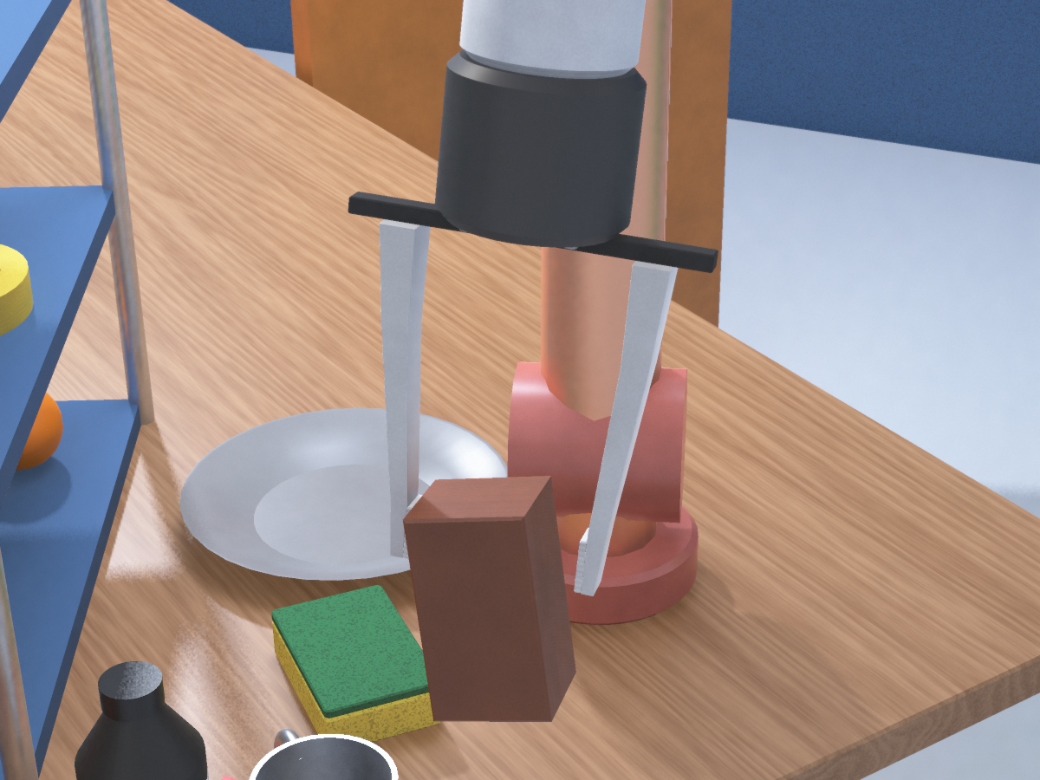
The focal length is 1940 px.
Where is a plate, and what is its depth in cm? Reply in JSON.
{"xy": [318, 491], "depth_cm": 134.1}
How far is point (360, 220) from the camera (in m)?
1.764
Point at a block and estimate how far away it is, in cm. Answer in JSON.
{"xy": [490, 599], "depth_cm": 65.6}
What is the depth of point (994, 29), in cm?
367.5
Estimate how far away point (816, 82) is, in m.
3.877
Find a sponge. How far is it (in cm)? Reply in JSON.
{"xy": [354, 665], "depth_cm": 112.0}
